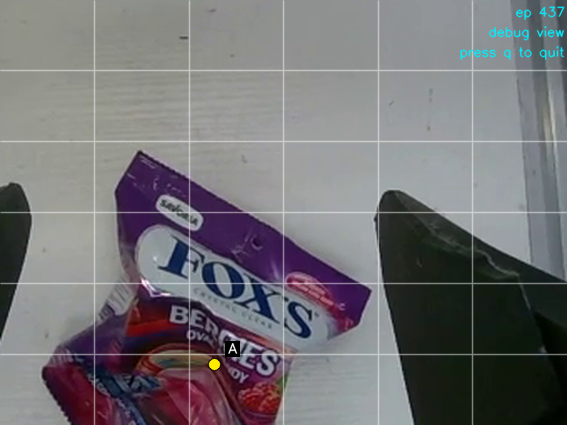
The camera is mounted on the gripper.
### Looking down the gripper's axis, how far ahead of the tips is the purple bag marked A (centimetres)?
2.3 centimetres

